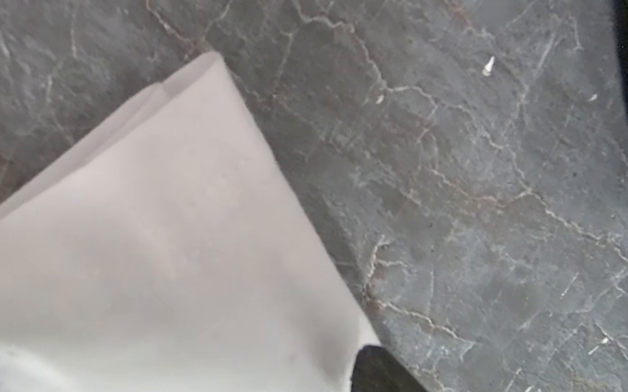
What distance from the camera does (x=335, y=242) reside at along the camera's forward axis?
126 millimetres

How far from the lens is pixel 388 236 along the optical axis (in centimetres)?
13.5

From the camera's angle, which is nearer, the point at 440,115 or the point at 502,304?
the point at 440,115

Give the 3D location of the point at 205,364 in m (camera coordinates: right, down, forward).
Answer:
(-0.024, 0.034, 0.110)

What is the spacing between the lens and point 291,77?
0.105m

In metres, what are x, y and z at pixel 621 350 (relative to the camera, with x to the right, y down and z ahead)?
(0.096, 0.045, 0.206)

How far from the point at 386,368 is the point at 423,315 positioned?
0.172 ft

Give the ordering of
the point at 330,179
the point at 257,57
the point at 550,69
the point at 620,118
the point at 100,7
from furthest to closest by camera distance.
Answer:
the point at 620,118 > the point at 550,69 > the point at 330,179 > the point at 257,57 > the point at 100,7

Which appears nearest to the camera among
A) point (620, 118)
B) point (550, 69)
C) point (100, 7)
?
point (100, 7)

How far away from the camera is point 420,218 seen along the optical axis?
139 mm

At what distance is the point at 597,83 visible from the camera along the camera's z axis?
15.9 cm

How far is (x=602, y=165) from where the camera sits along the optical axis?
0.171 meters

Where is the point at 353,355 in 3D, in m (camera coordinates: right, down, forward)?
(0.008, 0.036, 0.134)

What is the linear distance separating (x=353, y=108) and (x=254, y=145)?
0.026 meters

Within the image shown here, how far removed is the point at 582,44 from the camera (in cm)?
15.1

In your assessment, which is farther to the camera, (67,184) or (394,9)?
(394,9)

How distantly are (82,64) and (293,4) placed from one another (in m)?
0.046

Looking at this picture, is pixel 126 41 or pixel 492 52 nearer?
pixel 126 41

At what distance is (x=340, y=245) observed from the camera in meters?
0.127

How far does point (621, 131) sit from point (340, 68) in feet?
0.329

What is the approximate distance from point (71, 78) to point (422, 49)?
0.081 m

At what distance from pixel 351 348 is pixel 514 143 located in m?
0.067

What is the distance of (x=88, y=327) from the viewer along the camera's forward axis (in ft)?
0.304
